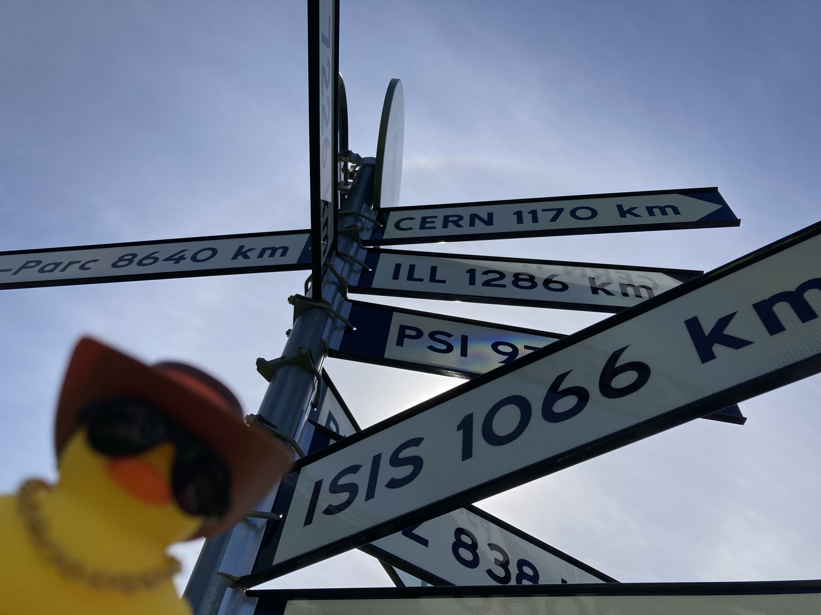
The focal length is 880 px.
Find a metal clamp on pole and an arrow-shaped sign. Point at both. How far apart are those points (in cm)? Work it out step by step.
Metal clamp on pole: at (289, 358), depth ≈ 151.6 cm
Arrow-shaped sign: at (442, 344), depth ≈ 176.5 cm
Offset across the image ≈ 27.3 cm
Depth offset = 176.5 − 151.6 = 24.9 cm
Straight-line distance = √(offset across the image² + depth offset²) = √(27.3² + 24.9²) = 36.9 cm
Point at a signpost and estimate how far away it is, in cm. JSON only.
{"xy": [555, 217], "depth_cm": 216.8}
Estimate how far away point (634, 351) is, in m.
1.146
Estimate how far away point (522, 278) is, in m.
2.024
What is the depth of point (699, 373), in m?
1.064
